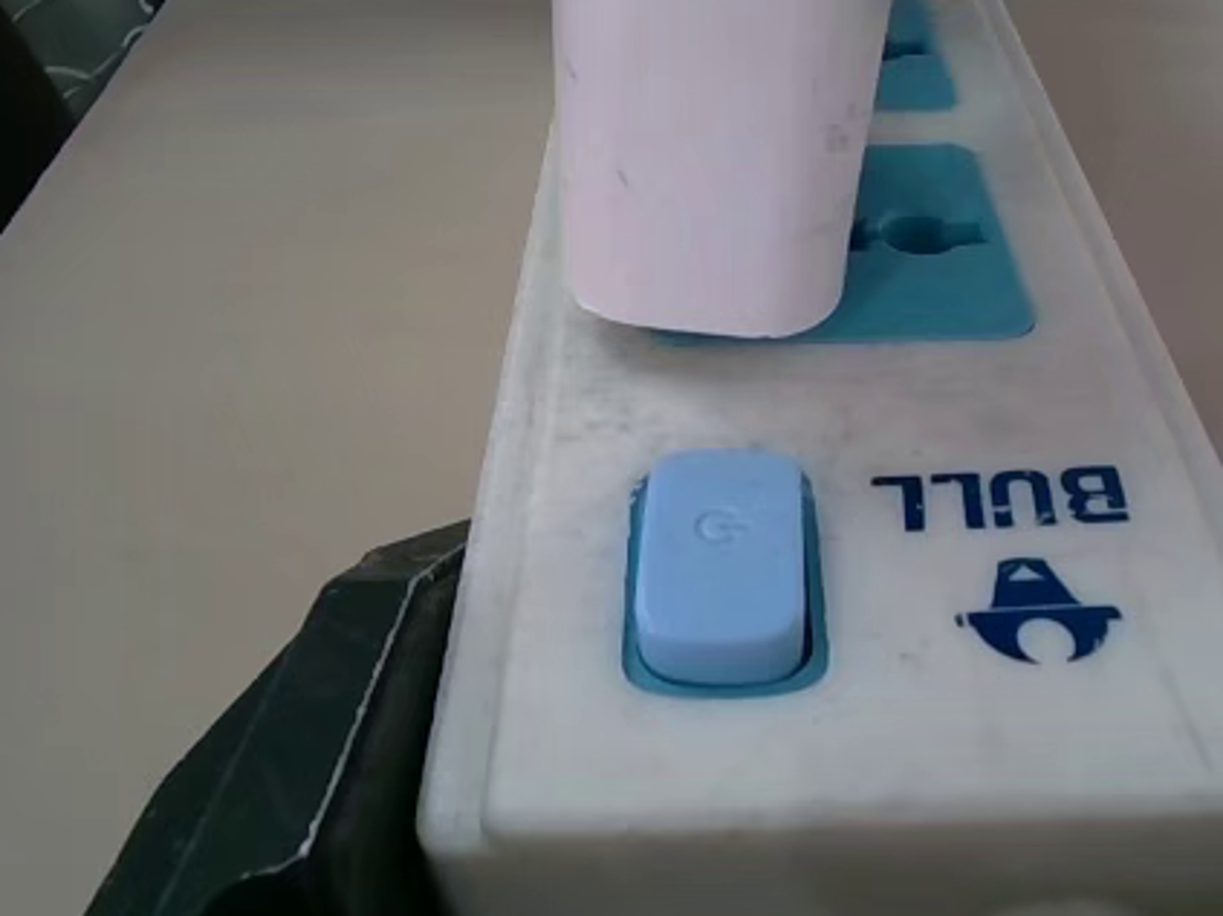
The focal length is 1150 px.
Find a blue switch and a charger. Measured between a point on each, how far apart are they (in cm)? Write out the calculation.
Blue switch: at (715, 573), depth ≈ 7.4 cm
Charger: at (709, 44), depth ≈ 8.1 cm
Offset in the image plane ≈ 3.7 cm
Depth offset = 8.1 - 7.4 = 0.7 cm
Distance = √(offset in the image plane² + depth offset²) = √(3.7² + 0.7²) = 3.8 cm
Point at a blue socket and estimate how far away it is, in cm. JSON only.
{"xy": [938, 273], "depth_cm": 10.2}
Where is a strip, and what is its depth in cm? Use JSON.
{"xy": [894, 622], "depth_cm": 7.4}
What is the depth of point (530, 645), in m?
0.072
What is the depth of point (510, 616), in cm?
7.4
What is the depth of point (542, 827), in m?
0.064
